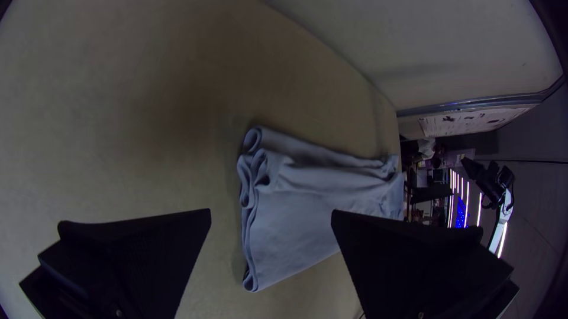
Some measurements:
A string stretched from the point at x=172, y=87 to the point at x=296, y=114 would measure 0.176m.
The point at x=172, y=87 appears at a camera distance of 0.163m.
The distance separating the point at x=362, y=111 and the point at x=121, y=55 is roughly 0.521m.
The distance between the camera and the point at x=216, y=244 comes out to 0.185m.
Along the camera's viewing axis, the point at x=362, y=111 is 0.489m out.
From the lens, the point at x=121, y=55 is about 0.125m away.
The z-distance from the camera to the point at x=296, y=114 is 0.284m.
